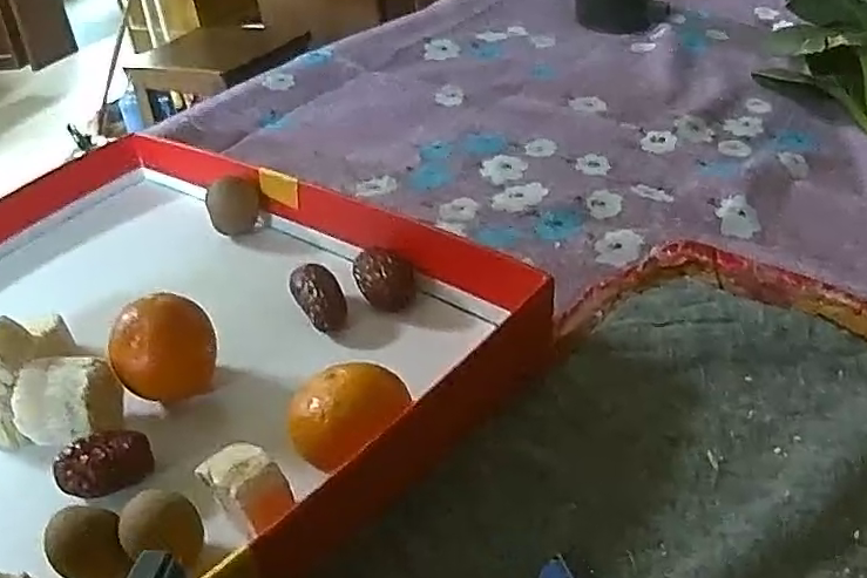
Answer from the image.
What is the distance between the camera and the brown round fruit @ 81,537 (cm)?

17.1

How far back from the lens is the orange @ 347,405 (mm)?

184

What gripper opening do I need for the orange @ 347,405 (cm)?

3.2

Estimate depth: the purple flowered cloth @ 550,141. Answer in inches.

13.4

